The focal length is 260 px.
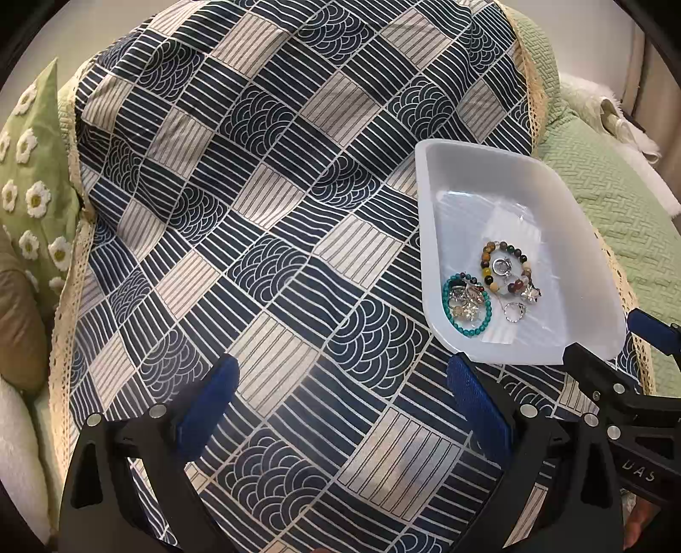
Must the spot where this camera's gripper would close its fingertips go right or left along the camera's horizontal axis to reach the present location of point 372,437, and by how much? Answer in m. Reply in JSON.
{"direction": "right", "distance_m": 0.025}

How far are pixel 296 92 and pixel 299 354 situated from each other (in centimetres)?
28.4

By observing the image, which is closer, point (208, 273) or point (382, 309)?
point (382, 309)

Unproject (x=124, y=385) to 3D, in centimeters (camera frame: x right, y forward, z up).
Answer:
(-23.4, 19.9, -11.2)

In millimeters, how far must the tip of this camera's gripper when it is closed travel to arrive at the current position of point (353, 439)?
96

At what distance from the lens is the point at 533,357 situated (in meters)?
0.132

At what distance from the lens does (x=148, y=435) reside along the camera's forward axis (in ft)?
0.159

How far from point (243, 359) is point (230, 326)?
0.039 metres

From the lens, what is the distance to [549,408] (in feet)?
0.526

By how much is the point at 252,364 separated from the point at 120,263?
277 mm

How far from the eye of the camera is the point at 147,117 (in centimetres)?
21.2

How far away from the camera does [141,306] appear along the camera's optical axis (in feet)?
0.845

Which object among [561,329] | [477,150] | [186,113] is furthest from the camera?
[477,150]

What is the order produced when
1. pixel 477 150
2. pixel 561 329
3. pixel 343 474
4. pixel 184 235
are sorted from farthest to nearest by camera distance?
pixel 184 235, pixel 477 150, pixel 561 329, pixel 343 474

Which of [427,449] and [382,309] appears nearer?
[427,449]

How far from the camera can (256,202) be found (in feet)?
1.057

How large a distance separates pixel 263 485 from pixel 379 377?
0.435ft

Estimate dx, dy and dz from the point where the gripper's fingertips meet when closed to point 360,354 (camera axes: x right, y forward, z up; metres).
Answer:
(0.018, 0.084, -0.026)

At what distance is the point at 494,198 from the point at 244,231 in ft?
1.130

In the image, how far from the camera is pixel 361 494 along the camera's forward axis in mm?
149

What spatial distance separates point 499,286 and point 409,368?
130 millimetres

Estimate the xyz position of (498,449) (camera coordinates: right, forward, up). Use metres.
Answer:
(0.052, 0.061, -0.054)

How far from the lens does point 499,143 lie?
302 millimetres

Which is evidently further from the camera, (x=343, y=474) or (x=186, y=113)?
(x=186, y=113)

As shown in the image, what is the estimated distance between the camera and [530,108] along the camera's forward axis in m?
0.243

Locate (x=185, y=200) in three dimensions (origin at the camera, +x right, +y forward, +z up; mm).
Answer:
(-209, 300, 111)

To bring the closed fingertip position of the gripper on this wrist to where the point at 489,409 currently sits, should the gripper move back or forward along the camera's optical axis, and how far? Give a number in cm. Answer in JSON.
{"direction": "back", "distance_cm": 5.8}
